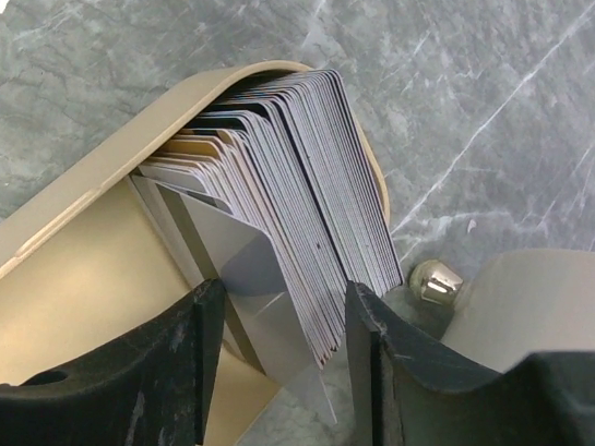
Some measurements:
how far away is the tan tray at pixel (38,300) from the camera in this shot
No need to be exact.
6 inches.

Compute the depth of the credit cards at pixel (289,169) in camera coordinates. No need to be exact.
5 inches.

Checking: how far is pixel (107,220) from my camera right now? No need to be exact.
6 inches.

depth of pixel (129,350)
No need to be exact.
3 inches.

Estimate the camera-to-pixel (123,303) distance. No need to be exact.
7 inches.

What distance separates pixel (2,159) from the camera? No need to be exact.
6 inches.

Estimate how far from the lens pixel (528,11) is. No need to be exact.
12 inches.

